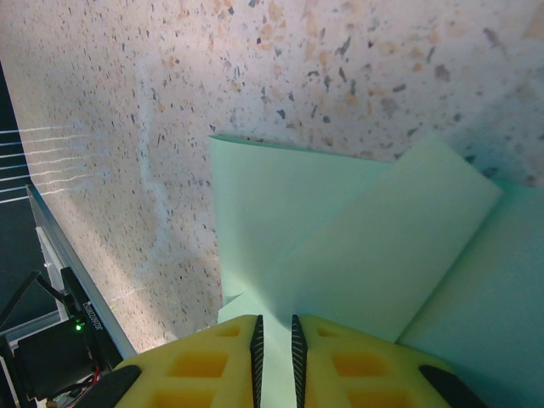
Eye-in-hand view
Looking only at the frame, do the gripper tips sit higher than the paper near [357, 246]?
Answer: No.
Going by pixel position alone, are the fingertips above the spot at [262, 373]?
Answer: Yes.
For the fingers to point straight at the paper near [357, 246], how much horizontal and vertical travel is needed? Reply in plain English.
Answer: 17 millimeters to the right and 31 millimeters up in the gripper's frame.
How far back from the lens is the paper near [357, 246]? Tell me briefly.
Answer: Its depth is about 74 millimeters.
